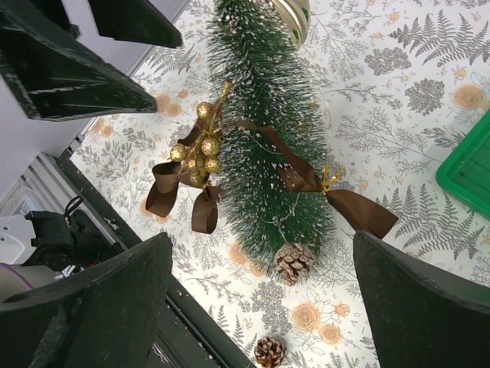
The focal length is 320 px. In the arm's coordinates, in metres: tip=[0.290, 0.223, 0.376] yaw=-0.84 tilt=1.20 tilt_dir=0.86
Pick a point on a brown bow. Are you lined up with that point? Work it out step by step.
Brown bow: pixel (362, 213)
Where the gripper would land if lowered vertically: (340, 282)
Offset right in the picture ≈ 0.045 m
Offset up in the picture ≈ 0.031 m
Picture right, in the arm's axes = (cos(yaw), sin(yaw)) = (cos(-0.84), sin(-0.84)) = (0.667, -0.745)
Picture up, in the arm's axes = (-sin(yaw), cos(yaw)) = (0.745, 0.667)
Move = offset right × picture right + offset up × picture up = 0.045 × (0.667, -0.745) + 0.031 × (0.745, 0.667) = (0.053, -0.013) m
Target = tip + move = (0.290, 0.223) + (0.053, -0.013) = (0.343, 0.210) m
Distance to move = √(0.053² + (-0.013)²) = 0.055 m
Lined up (within 0.02 m)? 0.055 ≥ 0.02, so no
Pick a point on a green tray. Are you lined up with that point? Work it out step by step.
Green tray: pixel (482, 173)
Where the gripper would land if lowered vertically: (340, 282)
Offset right in the picture ≈ 0.210 m
Offset up in the picture ≈ 0.142 m
Picture right, in the arm's axes = (cos(yaw), sin(yaw)) = (cos(-0.84), sin(-0.84)) = (0.667, -0.745)
Picture up, in the arm's axes = (-sin(yaw), cos(yaw)) = (0.745, 0.667)
Move = offset right × picture right + offset up × picture up = 0.210 × (0.667, -0.745) + 0.142 × (0.745, 0.667) = (0.246, -0.062) m
Target = tip + move = (0.290, 0.223) + (0.246, -0.062) = (0.536, 0.161) m
Distance to move = √(0.246² + (-0.062)²) = 0.254 m
Lined up (within 0.02 m)? 0.254 ≥ 0.02, so no
